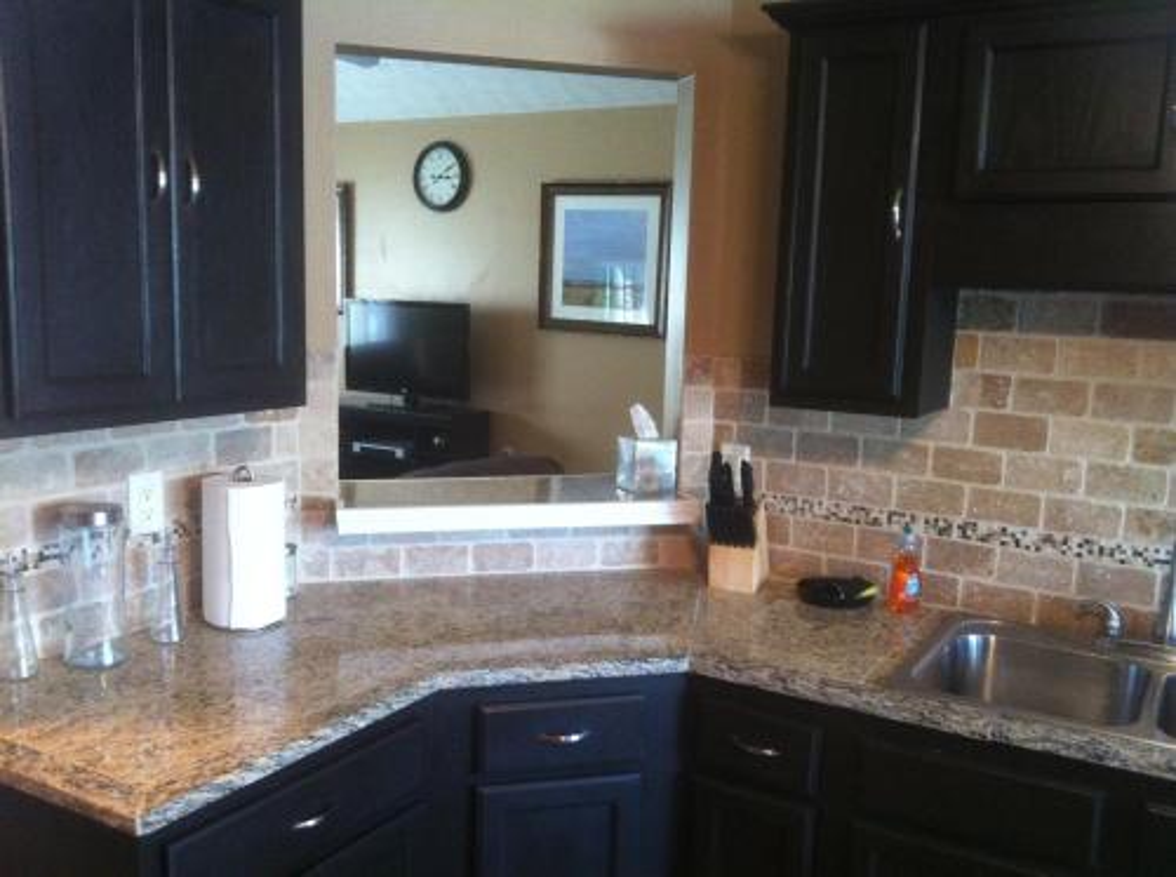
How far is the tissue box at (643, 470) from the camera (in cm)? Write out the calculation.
Edges: (616, 466), (677, 466)
Actual size ≈ 15.6 cm
Apparent size = 677 - 616 = 61 px
Focal length ≈ 1040 px
Distance = focal length · actual size / apparent size = 1040 · 15.6 / 61 = 266.0 cm
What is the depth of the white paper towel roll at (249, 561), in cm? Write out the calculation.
Edges: (244, 473), (246, 631)
Actual size ≈ 31.7 cm
Apparent size = √((246 - 244)² + (631 - 473)²) = 158 px
Distance = focal length · actual size / apparent size = 1040 · 31.7 / 158 = 208.7 cm
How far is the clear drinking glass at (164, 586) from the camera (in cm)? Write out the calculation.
Edges: (162, 531), (168, 644)
Actual size ≈ 22.1 cm
Apparent size = √((168 - 162)² + (644 - 531)²) = 113 px
Distance = focal length · actual size / apparent size = 1040 · 22.1 / 113 = 203.4 cm
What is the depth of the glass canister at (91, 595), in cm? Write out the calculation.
Edges: (90, 501), (92, 668)
Actual size ≈ 31.1 cm
Apparent size = √((92 - 90)² + (668 - 501)²) = 167 px
Distance = focal length · actual size / apparent size = 1040 · 31.1 / 167 = 193.7 cm
